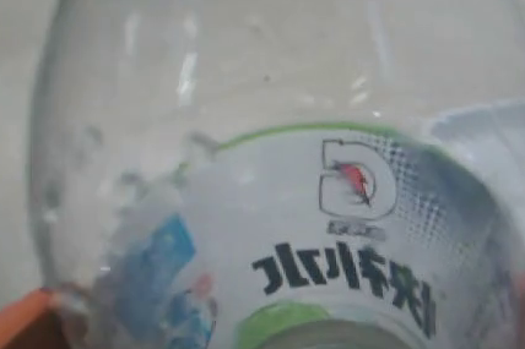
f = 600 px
(1) Looking down the gripper's axis, how far ahead of the tips is the bottle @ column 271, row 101? Use centimeters.
Solution: Around 24.7cm to go.
(2) left or right for the bottle
Solution: Going by the photo, left.
